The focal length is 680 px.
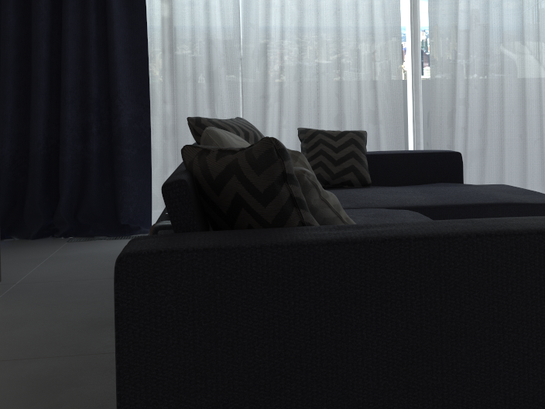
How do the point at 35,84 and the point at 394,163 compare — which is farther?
the point at 35,84

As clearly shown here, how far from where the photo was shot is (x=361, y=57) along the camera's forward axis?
458 cm

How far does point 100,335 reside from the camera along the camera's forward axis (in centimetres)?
246

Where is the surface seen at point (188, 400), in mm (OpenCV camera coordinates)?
(-149, 347, 1301)

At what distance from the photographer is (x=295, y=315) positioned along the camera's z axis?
1.30m

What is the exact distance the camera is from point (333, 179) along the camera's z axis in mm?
3792

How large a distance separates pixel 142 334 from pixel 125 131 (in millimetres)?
3312

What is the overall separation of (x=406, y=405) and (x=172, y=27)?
11.7 ft

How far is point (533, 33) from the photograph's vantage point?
4604mm

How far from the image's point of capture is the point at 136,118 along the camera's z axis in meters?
4.46

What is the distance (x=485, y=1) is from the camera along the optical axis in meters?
4.50

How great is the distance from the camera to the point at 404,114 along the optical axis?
4755 millimetres

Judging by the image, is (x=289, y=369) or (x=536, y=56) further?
(x=536, y=56)

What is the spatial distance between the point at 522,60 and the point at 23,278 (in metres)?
3.41

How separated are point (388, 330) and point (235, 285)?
11.8 inches

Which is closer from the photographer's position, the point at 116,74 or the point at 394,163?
the point at 394,163

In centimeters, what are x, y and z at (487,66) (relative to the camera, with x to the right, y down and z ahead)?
(148, -94, 456)

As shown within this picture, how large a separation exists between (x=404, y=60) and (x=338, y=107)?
61 cm

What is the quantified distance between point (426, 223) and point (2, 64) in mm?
3645

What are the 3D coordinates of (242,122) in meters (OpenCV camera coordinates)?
(-0.16, -0.45, 3.76)

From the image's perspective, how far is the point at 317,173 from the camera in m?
3.79

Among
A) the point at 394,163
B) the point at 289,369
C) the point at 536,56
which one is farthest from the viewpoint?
the point at 536,56

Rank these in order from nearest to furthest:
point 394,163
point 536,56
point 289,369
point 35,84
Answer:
point 289,369 < point 394,163 < point 35,84 < point 536,56
